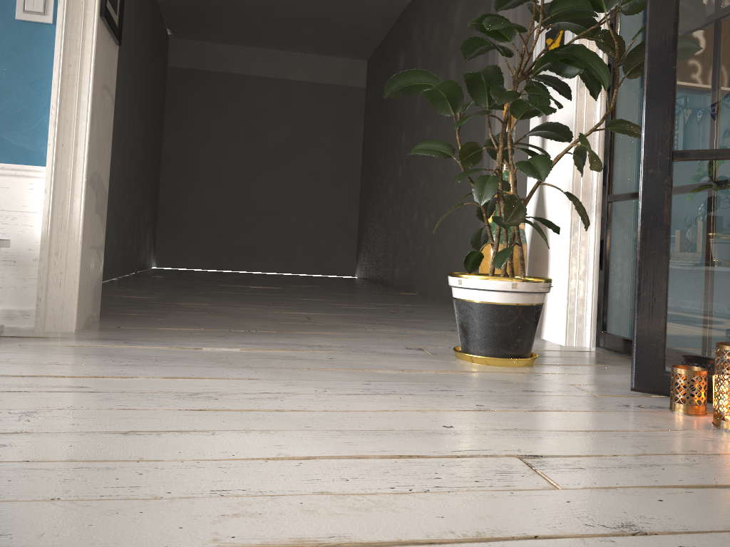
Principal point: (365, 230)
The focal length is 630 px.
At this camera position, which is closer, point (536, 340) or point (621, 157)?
point (621, 157)

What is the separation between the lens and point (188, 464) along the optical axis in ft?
3.29

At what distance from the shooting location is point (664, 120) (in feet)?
5.66

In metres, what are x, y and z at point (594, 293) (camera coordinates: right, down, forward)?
(0.98, 0.27, 2.69)

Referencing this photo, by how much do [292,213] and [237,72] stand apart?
2.01 m

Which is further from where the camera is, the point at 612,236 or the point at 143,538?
the point at 612,236

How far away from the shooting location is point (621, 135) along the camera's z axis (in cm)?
263

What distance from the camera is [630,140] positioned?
2.57m

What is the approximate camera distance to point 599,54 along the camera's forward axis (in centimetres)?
274

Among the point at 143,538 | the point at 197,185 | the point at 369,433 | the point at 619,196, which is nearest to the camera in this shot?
the point at 143,538

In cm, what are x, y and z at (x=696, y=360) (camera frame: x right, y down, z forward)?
(87, 34, 166)

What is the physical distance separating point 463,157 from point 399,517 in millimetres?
1486

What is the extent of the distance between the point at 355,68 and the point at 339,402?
7.71 metres

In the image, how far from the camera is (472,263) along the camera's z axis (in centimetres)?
234

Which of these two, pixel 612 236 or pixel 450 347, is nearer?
pixel 450 347

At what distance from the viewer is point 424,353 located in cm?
228

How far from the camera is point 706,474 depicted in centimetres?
109

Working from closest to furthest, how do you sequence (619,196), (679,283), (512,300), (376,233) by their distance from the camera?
1. (679,283)
2. (512,300)
3. (619,196)
4. (376,233)

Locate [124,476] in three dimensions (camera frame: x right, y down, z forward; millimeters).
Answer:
(-356, 364, 932)

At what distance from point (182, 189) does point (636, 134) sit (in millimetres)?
6979

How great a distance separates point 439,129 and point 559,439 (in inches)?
170

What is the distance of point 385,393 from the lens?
1588 millimetres

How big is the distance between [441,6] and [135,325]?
410 cm
